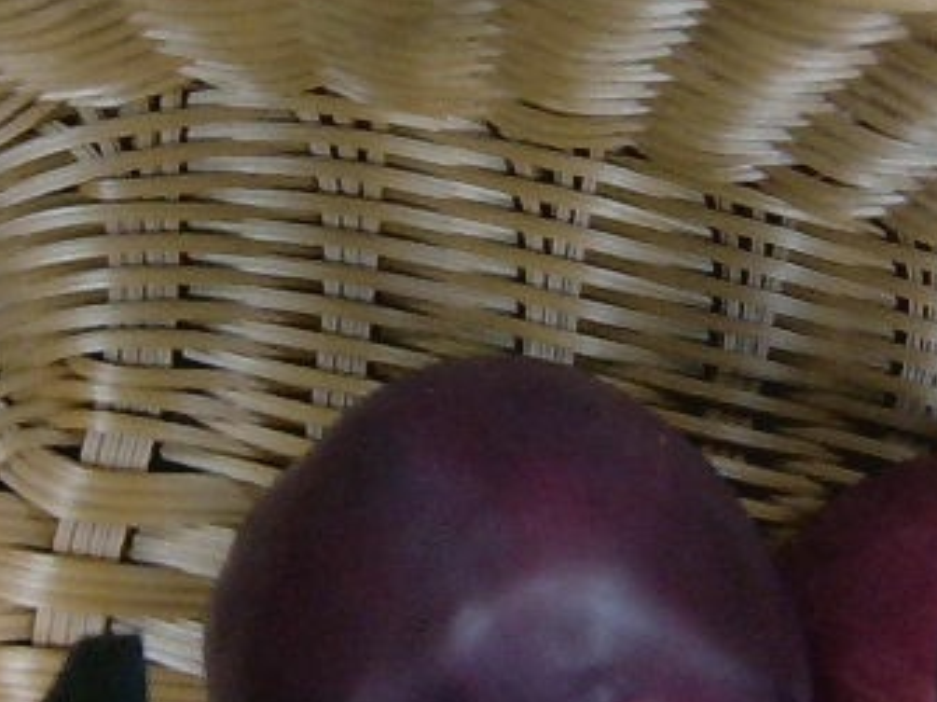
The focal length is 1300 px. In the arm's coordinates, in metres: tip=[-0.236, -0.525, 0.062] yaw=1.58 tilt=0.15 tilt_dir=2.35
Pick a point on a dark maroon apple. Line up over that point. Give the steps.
Dark maroon apple: pixel (504, 633)
Spot straight below the gripper: (534, 655)
Gap right in the image ~ -0.007 m
Gap up in the image ~ 0.008 m
Image right, in the arm's axes = (cos(yaw), sin(yaw)) = (cos(1.58), sin(1.58)) = (-0.009, 1.000)
Image up, in the arm's axes = (-sin(yaw), cos(yaw)) = (-1.000, -0.009)
Move = gap right * image right + gap up * image up = -0.007 * (-0.009, 1.000) + 0.008 * (-1.000, -0.009) = (-0.008, -0.007) m
Goal = tip + move = (-0.236, -0.525) + (-0.008, -0.007) = (-0.244, -0.532) m
Length of the move = sqrt((-0.008)**2 + (-0.007)**2) = 0.011 m
Already lined up (within 0.02 m)? 0.011 < 0.02, so yes
